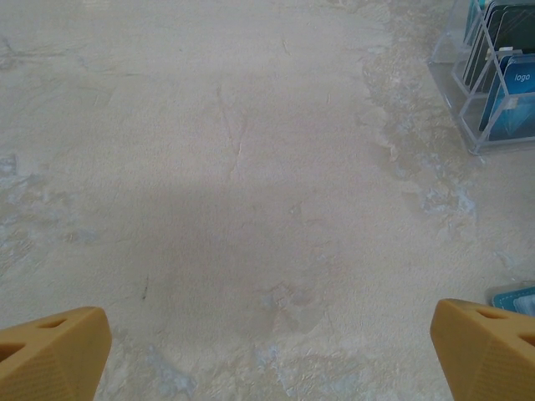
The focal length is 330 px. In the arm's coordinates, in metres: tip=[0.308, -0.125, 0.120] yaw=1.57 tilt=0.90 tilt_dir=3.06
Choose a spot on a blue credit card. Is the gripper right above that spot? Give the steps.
Blue credit card: pixel (515, 123)
Where the gripper would land: (249, 335)
Error right in the image: about 0.195 m
Error up in the image: about 0.146 m
Image right, in the arm's axes = (cos(yaw), sin(yaw)) = (cos(1.57), sin(1.57)) = (0.001, 1.000)
Image up, in the arm's axes = (-sin(yaw), cos(yaw)) = (-1.000, 0.001)
Move = error right * image right + error up * image up = 0.195 * (0.001, 1.000) + 0.146 * (-1.000, 0.001) = (-0.146, 0.195) m
Target = tip + move = (0.308, -0.125) + (-0.146, 0.195) = (0.162, 0.070) m
Distance to move = sqrt((-0.146)^2 + 0.195^2) = 0.244 m
Lined up (within 0.02 m)? 0.244 >= 0.02, so no
